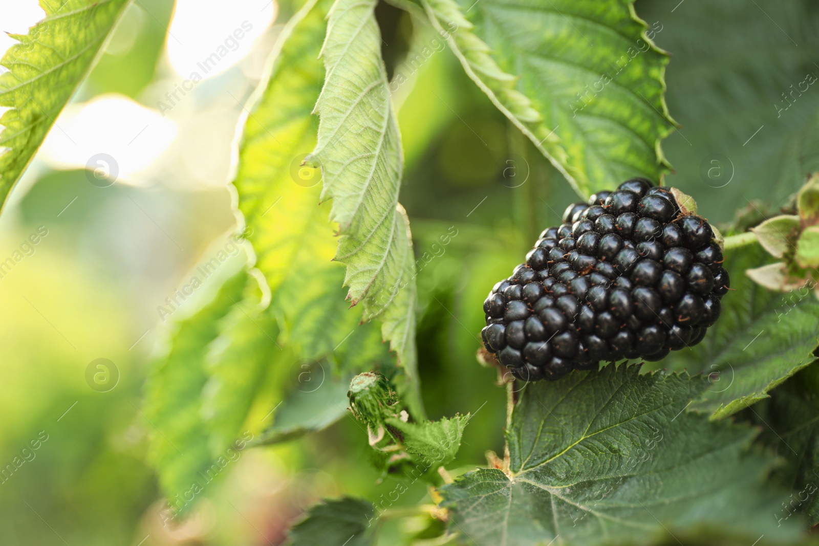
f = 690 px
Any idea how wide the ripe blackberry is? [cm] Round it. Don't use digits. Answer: two centimetres
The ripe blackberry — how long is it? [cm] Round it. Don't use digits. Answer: three centimetres
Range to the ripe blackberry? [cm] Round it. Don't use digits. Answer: seven centimetres
